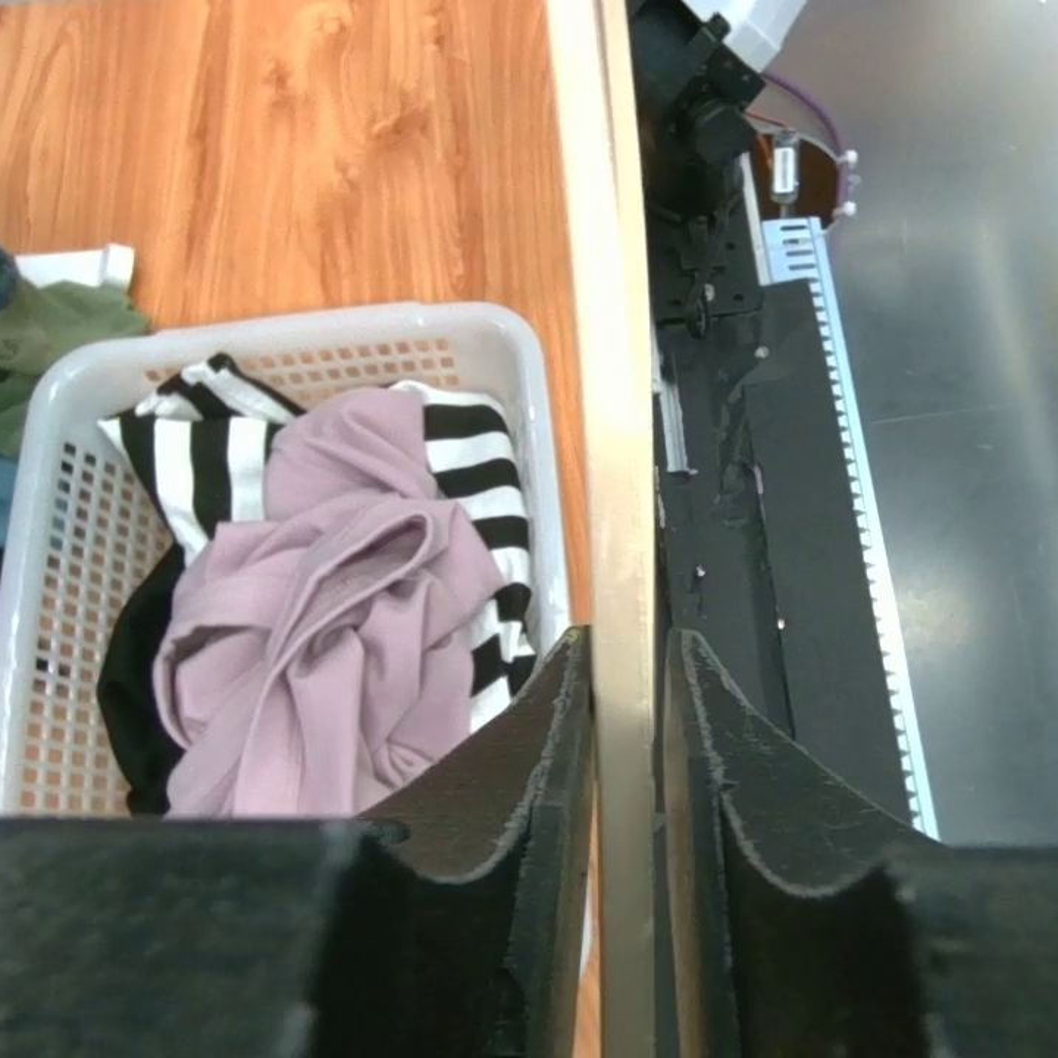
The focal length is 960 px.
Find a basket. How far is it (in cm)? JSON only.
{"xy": [85, 545], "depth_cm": 49.3}
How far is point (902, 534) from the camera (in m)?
0.562
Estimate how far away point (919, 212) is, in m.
0.642
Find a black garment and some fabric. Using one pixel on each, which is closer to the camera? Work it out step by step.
Black garment: pixel (144, 747), depth: about 48.1 cm
Fabric: pixel (313, 666), depth: about 39.0 cm
Compare the depths: 39.0 < 48.1
Closer: fabric
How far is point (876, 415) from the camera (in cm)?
58.9
